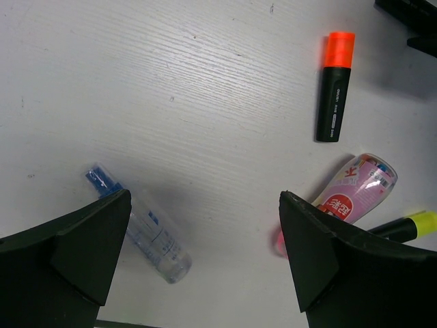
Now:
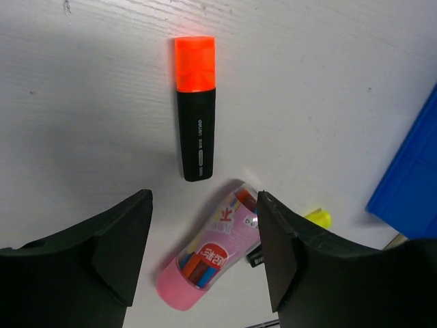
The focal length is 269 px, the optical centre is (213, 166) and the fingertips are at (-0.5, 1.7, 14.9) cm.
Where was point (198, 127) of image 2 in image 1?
[336, 94]
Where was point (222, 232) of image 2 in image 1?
[347, 184]
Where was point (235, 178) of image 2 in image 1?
[351, 153]
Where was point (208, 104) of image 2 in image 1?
[344, 78]
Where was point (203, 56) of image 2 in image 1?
[346, 44]
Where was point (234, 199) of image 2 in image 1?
[357, 160]
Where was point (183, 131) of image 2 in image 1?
[324, 96]
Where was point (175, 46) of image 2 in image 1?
[327, 37]
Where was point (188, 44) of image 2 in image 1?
[337, 34]
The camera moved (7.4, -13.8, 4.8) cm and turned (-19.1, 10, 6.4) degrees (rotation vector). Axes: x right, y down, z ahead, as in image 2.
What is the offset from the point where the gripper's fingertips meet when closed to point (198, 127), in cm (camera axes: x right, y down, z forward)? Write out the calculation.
Match in image 1: (336, 94)
Lens distortion: small
With the camera's turn undone = (336, 94) rotated by (19.1, -10, -6.4) degrees = (283, -20)
Shift in y = -20 - 127 = -147 px
Pixels from centre = -20 - 166 = -186 px
Depth = (focal length * move down - pixels from centre * move ahead) / shift = (269 * (-13.8) - (-186) * 4.8) / (-147) = (-3712.2 - (-892.8)) / (-147) = -2819.4 / (-147) = 19.2 cm
Right of the camera = (x - centre x) * depth / focal length = (198 - 213) * 19.2 / 269 = -1.1 cm
Down from the camera = (y - centre y) * depth / focal length = (127 - 166) * 19.2 / 269 = -2.8 cm
Offset = (right, down, depth) - fingertips = (-1.1, -2.8, 19.2) - (-0.5, 1.7, 14.9) = (-0.6, -4.5, 4.3) cm
Between the fingers? no
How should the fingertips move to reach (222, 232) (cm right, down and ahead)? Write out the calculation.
Match in image 1: (347, 184)
Lens distortion: small
With the camera's turn undone = (347, 184) rotated by (19.1, -10, -6.4) degrees = (293, 82)
Shift in y = 82 - 232 = -150 px
Pixels from centre = 82 - 166 = -84 px
Depth = (focal length * move down - pixels from centre * move ahead) / shift = (269 * (-13.8) - (-84) * 4.8) / (-150) = (-3712.2 - (-403.2)) / (-150) = -3309 / (-150) = 22.1 cm
Right of the camera = (x - centre x) * depth / focal length = (222 - 213) * 22.1 / 269 = 0.7 cm
Down from the camera = (y - centre y) * depth / focal length = (232 - 166) * 22.1 / 269 = 5.4 cm
Offset = (right, down, depth) - fingertips = (0.7, 5.4, 22.1) - (-0.5, 1.7, 14.9) = (1.2, 3.7, 7.2) cm
Between the fingers? no
